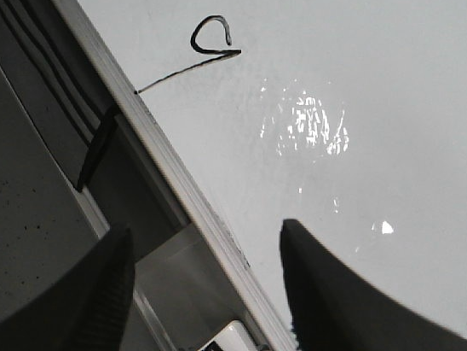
For alignment with the whiteboard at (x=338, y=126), is a rightward move of the end effector required? Answer: Yes
What distance is the whiteboard from the camera at? Answer: Roughly 305 mm
